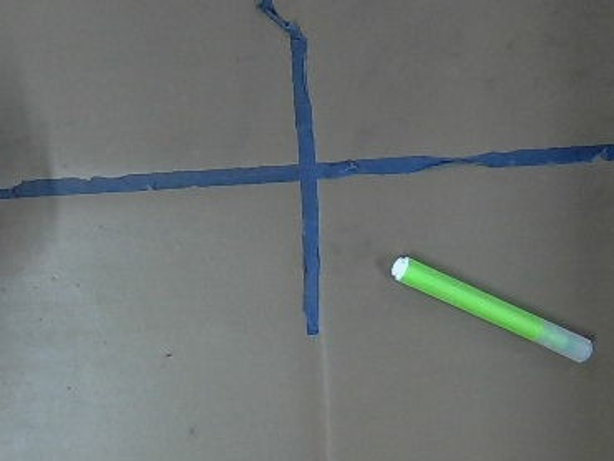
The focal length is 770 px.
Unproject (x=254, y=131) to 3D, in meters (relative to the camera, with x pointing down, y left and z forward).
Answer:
(-0.059, 0.032, 0.468)

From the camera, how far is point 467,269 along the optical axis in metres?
0.48

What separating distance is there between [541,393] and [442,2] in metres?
0.25

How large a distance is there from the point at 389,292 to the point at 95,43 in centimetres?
23.2

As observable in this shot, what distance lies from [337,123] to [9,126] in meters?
0.20

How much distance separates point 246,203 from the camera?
0.47 metres

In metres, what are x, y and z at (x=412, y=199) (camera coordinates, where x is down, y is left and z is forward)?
(-0.018, -0.064, 0.474)

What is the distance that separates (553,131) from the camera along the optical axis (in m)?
0.47

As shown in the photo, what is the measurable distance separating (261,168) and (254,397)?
0.474 ft

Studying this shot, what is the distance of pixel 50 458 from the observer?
48.2 centimetres

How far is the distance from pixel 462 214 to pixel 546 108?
0.08m

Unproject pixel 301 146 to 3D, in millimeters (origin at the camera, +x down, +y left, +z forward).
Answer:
(-50, 4, 469)

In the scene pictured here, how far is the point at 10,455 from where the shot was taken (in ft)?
1.58

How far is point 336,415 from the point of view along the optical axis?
0.48 m

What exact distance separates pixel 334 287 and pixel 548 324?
134 millimetres

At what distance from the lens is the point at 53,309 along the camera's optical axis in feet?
1.55

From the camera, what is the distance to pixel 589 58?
0.47 meters

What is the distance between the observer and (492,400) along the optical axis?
0.49 metres
